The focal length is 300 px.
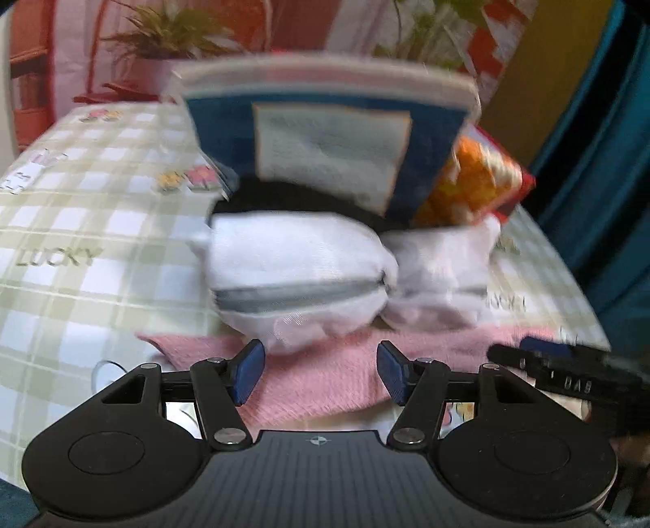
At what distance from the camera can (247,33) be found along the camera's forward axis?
44.0 cm

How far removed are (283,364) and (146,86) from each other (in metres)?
0.648

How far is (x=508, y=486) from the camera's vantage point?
3.7cm

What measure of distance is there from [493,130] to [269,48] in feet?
1.839

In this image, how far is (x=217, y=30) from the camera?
0.424m

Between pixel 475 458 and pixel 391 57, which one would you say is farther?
pixel 391 57

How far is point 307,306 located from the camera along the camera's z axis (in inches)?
5.63

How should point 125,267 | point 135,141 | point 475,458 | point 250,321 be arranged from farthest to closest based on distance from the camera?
point 135,141 > point 125,267 > point 250,321 > point 475,458

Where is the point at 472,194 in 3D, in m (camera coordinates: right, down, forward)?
(0.110, -0.053, 0.189)

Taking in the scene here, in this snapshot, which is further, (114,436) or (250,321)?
(250,321)

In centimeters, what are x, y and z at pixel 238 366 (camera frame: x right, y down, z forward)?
(-2.7, 3.3, 9.7)

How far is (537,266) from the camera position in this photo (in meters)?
0.394

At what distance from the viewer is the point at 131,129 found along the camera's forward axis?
13.33 inches

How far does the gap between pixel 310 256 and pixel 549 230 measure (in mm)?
801

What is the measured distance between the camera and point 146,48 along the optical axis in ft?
1.380

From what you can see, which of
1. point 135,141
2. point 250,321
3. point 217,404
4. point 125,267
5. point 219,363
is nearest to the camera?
point 217,404

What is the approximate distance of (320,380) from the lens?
0.171 meters

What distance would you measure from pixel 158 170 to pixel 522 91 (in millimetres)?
787

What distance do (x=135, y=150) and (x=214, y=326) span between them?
0.878ft

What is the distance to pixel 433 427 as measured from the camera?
60mm

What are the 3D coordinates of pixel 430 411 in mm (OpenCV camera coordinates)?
(29, 36, 67)

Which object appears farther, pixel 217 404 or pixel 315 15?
pixel 315 15
